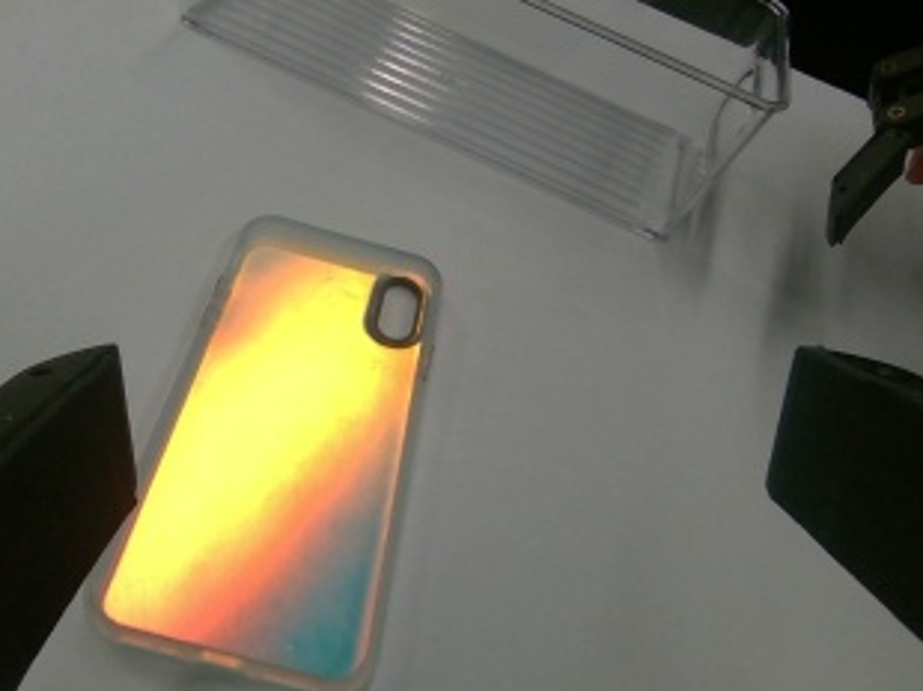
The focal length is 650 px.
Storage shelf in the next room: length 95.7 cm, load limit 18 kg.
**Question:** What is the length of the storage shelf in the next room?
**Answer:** 95.7 cm

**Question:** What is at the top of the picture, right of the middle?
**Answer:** A clear plastic tray or bin

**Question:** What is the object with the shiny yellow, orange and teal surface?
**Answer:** A phone case

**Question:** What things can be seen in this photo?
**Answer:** An iridescent phone case, a clear ribbed plastic container, dark gripper jaws at the sides and another dark tool or gripper at the upper right, over a pale surface.

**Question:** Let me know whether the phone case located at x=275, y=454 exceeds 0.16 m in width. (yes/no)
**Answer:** no

